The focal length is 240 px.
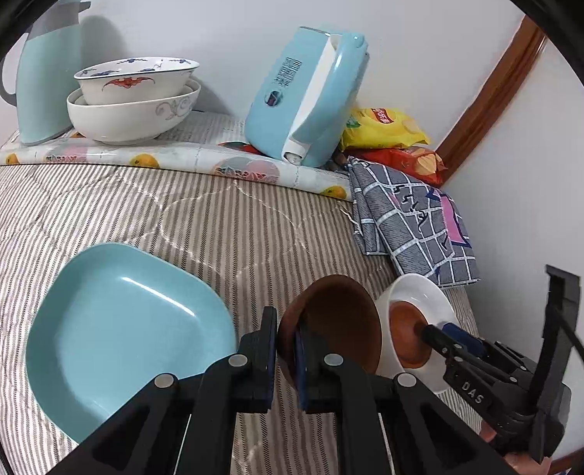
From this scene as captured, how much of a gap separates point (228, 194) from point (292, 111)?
0.435 feet

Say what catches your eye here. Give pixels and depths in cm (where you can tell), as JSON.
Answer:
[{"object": "white plate", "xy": [423, 294], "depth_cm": 22.8}, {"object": "blue kettle", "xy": [306, 96], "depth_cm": 25.3}, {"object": "teal jug", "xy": [47, 73]}, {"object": "dark brown clay dish", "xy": [339, 317], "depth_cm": 13.4}, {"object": "orange clay dish", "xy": [407, 333], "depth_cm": 20.7}, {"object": "light blue plate", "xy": [128, 333], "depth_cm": 13.0}]

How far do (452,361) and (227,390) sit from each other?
6.13 inches

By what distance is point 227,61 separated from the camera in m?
0.31

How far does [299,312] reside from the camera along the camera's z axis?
4.08 inches

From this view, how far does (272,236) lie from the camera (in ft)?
0.83

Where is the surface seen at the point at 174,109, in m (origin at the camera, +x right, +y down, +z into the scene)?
(-0.134, -0.152, 0.224)

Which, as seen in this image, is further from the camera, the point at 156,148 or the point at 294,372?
the point at 156,148

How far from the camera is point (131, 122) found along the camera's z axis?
0.20m

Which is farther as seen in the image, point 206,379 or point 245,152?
point 245,152

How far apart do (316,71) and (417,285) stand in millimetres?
268

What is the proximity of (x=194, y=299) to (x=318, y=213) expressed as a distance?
202mm

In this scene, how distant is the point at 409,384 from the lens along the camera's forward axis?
0.06 meters

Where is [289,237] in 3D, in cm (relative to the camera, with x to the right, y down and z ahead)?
(-0.3, 0.0, 26.2)

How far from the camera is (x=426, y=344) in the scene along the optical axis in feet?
0.61

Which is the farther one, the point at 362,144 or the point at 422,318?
the point at 362,144

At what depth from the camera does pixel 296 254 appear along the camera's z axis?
25.2cm

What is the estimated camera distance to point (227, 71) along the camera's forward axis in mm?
330
